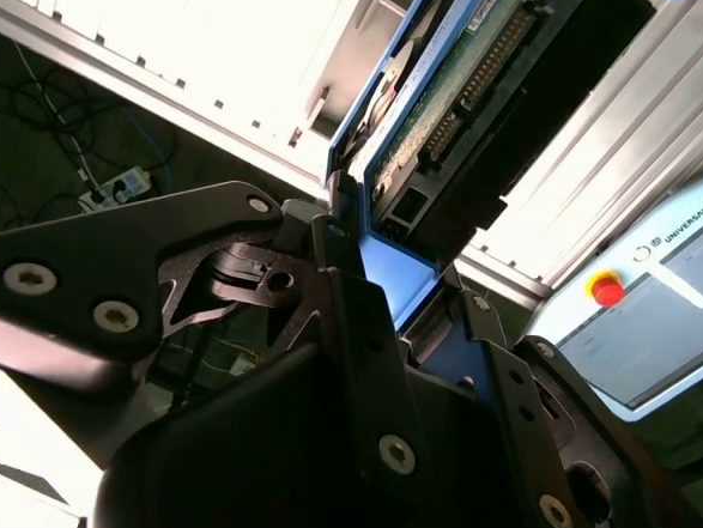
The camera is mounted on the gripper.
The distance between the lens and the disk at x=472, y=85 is 11.7 cm.
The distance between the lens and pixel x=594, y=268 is 50.3 cm.
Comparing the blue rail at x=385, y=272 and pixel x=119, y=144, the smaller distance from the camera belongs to the blue rail at x=385, y=272.
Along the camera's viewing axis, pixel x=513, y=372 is 10.0 cm out.
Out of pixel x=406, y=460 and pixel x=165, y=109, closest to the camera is pixel x=406, y=460.
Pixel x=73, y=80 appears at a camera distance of 125.2 cm.
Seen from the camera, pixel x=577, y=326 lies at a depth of 54.0 cm.
